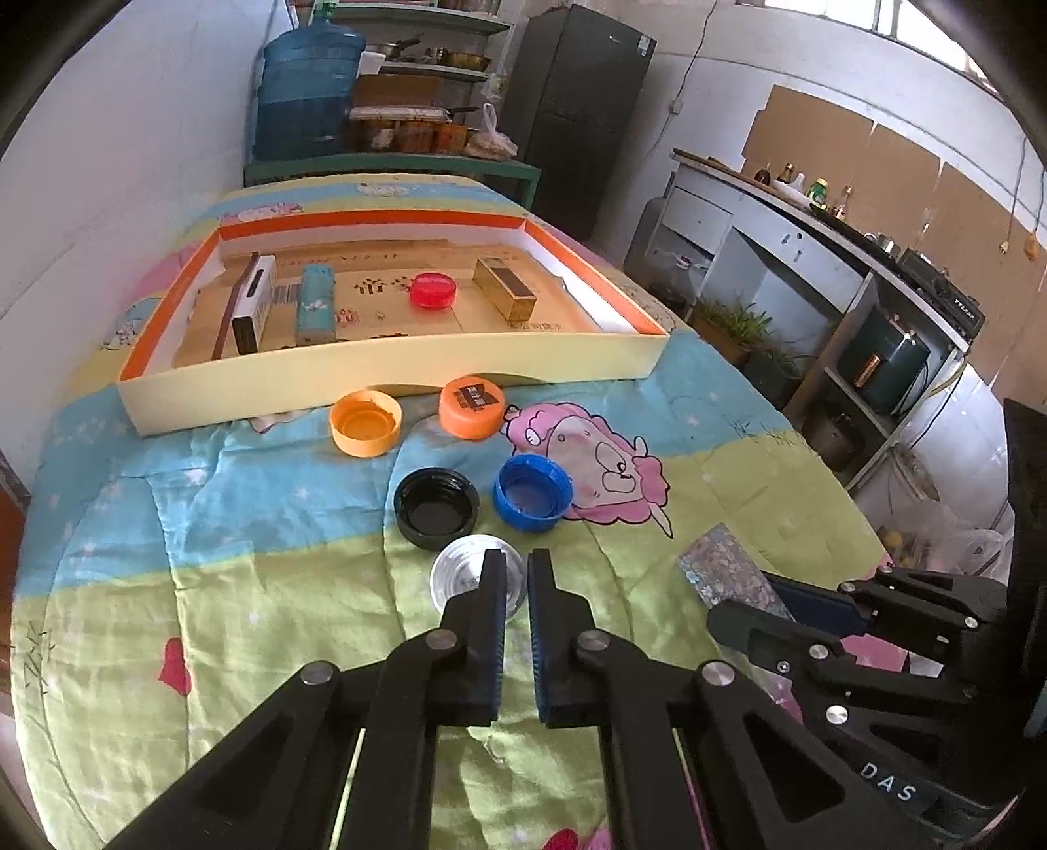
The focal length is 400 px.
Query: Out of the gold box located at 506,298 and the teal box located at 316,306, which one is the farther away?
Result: The gold box is more distant.
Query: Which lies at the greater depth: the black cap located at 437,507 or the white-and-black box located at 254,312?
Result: I think the white-and-black box.
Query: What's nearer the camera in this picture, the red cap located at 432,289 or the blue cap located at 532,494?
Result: The blue cap is nearer.
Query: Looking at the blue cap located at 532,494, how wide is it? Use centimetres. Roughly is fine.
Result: My estimate is 3 cm.
